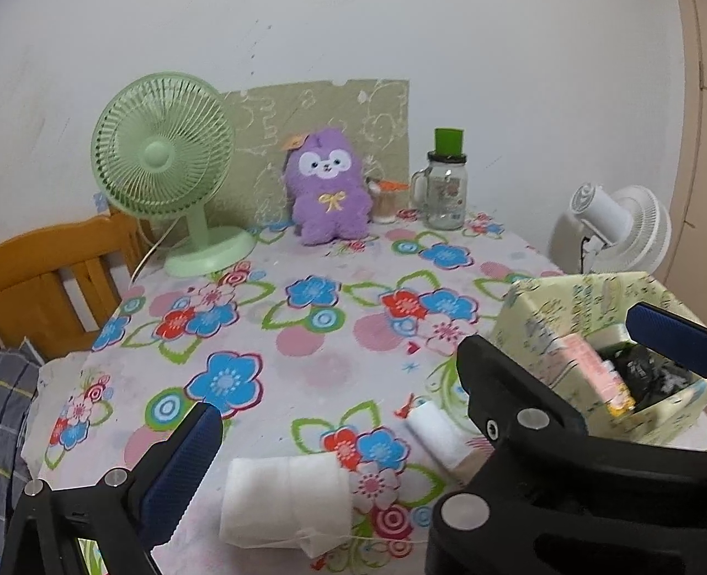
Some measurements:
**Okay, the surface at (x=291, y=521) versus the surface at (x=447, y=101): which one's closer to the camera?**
The surface at (x=291, y=521).

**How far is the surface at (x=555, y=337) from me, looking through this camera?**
0.198 m.

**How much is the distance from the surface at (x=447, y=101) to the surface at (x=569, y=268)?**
0.650 m.

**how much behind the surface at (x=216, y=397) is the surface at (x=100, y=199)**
0.270 m.

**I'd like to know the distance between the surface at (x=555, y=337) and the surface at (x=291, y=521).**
0.211 m.

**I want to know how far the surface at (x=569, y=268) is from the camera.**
0.915 m.

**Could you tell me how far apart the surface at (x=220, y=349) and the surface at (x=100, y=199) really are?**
0.521 m.

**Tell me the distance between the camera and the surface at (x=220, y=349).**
0.359 m.

